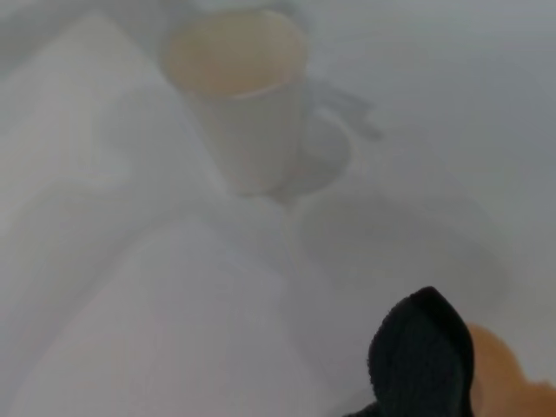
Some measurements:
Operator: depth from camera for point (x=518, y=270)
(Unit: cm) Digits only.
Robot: 27.3
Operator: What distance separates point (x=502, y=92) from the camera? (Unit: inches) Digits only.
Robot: 14.0
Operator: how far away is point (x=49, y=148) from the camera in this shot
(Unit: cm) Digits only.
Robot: 35.3
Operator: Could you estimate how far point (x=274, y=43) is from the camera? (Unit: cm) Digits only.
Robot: 29.4
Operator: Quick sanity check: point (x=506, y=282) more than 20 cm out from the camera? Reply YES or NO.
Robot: YES
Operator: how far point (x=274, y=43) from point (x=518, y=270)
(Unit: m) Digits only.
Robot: 0.178
